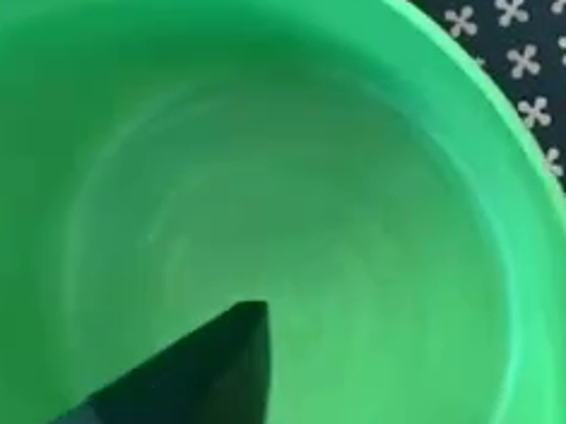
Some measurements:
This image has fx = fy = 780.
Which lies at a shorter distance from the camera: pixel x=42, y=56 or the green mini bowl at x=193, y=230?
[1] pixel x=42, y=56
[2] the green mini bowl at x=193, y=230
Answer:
1
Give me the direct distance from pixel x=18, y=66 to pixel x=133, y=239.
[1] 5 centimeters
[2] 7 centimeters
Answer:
1
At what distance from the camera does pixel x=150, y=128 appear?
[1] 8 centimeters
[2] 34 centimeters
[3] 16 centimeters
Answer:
3
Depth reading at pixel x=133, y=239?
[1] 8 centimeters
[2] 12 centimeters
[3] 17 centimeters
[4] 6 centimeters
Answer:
3
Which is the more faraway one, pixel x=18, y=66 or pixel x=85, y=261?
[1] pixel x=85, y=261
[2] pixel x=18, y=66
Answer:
1
